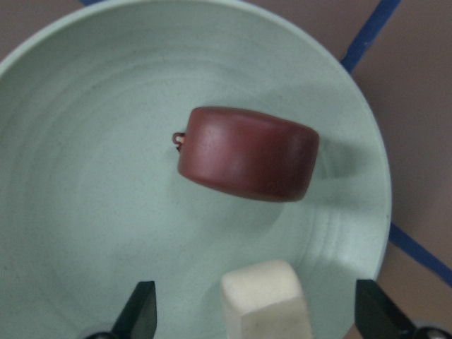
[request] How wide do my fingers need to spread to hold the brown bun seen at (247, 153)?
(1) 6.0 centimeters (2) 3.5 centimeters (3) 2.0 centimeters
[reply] 2
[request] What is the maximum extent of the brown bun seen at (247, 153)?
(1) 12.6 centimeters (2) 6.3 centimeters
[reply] 2
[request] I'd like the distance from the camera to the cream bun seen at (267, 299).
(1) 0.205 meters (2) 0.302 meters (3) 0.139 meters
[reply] 3
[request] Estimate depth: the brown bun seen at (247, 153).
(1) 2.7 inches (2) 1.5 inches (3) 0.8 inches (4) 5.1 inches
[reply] 4
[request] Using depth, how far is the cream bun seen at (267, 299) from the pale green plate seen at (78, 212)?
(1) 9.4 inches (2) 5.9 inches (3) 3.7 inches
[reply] 3
